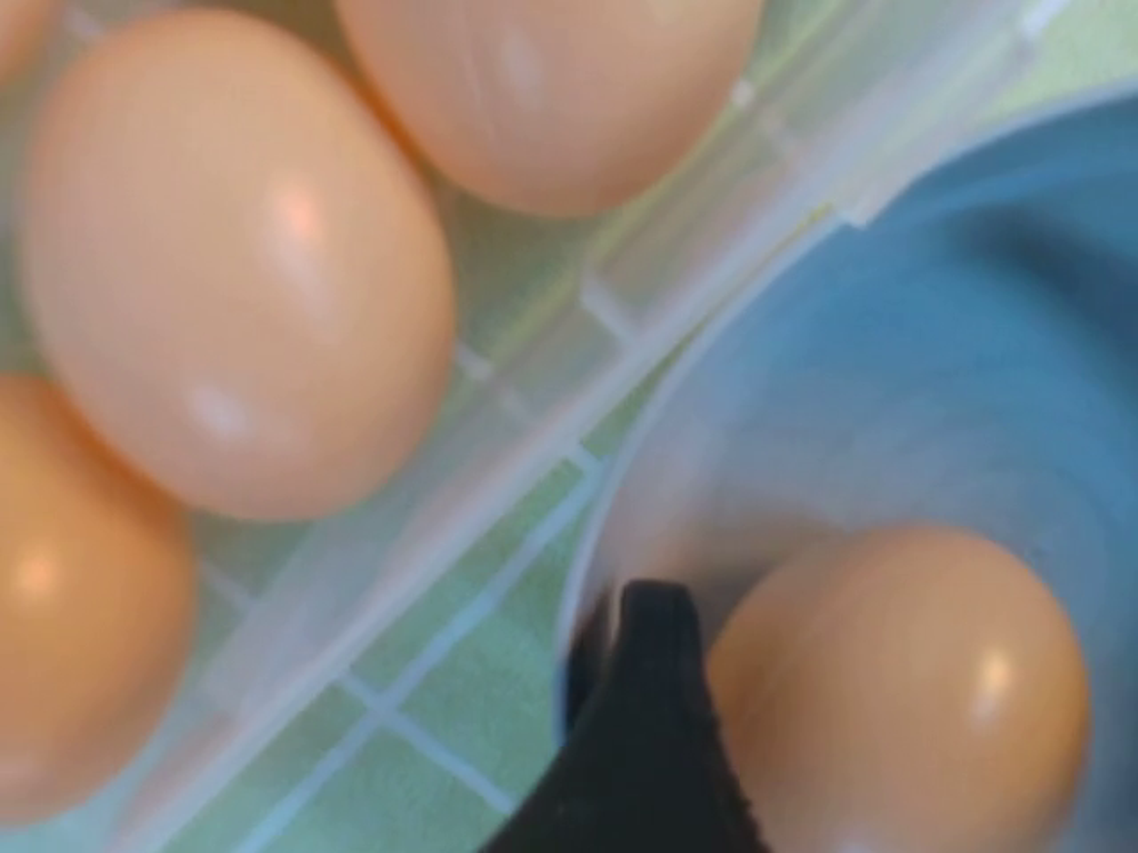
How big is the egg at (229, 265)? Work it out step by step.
Real span ≈ 5.5 cm
Endpoints: (79, 61), (385, 478)
Span in pixels = sqrt((385 - 79)^2 + (478 - 61)^2) = 517 px
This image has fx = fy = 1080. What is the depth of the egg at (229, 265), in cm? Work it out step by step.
Depth = focal length * real span / span in pixels = 1080 * 5.5 / 517 = 11.5 cm
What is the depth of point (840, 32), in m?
0.142
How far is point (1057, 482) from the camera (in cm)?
15.5
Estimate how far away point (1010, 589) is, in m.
0.127
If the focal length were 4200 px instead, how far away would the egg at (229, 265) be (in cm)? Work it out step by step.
Depth = focal length * real span / span in pixels = 4200 * 5.5 / 517 = 44.7 cm
